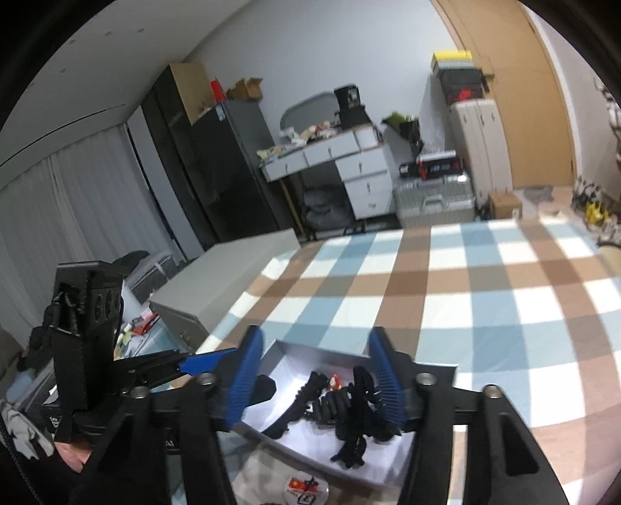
**Say the depth of the red clip near (335, 383).
Options: 0.389 meters | 0.209 meters**
0.209 meters

**Say the depth of the box near (317, 361).
Options: 0.224 meters | 0.130 meters**
0.224 meters

**Say the depth of the point at (167, 262).
Options: 5.469 meters | 1.515 meters | 2.879 meters | 0.797 meters**
1.515 meters

**Say the depth of the point at (157, 340).
Options: 1.234 meters | 0.704 meters**
0.704 meters

